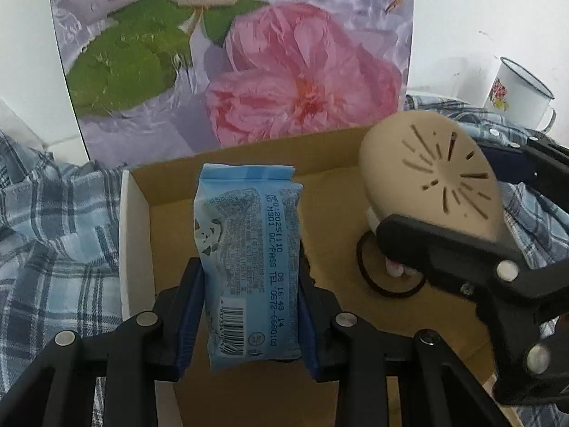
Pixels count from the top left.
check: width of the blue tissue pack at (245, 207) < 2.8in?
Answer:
yes
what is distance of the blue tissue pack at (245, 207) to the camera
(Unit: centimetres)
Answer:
About 9.4cm from the camera.
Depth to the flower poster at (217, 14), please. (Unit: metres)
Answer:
I'd say 0.169m.
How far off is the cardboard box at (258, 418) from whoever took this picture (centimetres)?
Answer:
Close to 11.0cm.
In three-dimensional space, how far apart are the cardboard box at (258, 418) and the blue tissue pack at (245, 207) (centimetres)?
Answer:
I'd say 11.2cm.
